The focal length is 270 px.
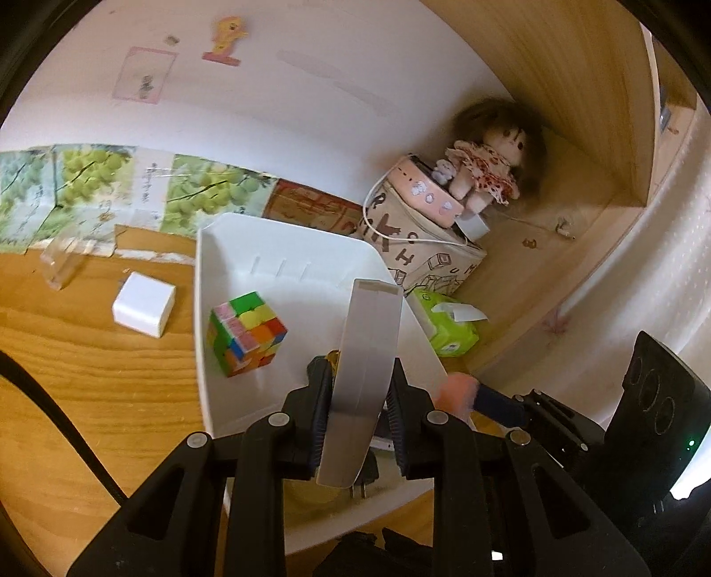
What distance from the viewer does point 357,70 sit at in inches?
10.48

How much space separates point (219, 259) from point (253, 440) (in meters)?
0.287

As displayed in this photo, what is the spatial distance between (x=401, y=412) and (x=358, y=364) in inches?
0.86

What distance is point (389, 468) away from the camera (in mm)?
251

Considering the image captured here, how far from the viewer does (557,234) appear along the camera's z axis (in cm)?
35.0

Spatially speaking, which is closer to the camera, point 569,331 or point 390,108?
point 390,108

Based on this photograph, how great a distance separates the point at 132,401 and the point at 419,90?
0.513 metres

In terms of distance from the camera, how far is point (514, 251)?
1.361 ft

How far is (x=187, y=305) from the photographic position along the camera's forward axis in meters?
0.265

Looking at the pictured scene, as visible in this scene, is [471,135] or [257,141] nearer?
[257,141]

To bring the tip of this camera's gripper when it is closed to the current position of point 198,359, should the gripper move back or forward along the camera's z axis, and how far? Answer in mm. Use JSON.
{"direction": "forward", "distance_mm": 25}

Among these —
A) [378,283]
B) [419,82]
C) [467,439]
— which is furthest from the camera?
[419,82]

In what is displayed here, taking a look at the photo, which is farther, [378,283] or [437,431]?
[378,283]

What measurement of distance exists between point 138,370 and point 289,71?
36.9 cm

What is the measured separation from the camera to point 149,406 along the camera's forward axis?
0.175 meters

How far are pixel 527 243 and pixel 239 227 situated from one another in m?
0.439

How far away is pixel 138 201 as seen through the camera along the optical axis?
282 millimetres

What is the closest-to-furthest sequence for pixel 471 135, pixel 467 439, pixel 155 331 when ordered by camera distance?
pixel 467 439
pixel 155 331
pixel 471 135

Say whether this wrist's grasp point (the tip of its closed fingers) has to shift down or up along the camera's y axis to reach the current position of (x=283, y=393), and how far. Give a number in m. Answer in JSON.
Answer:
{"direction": "down", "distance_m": 0.065}

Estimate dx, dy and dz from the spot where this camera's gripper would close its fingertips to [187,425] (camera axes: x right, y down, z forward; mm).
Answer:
(-148, 78, 56)

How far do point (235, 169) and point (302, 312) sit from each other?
219 mm

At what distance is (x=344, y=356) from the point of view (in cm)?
9.3

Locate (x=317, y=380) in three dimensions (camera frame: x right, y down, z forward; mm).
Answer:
(-14, 31, 97)

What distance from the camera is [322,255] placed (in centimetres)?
37.2

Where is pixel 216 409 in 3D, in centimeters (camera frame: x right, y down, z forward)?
(-12.7, 10.2, 21.1)

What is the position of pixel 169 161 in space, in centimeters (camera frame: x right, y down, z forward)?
(-24.6, -17.9, 26.6)

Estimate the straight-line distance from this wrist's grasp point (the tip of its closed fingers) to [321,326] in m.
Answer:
0.231
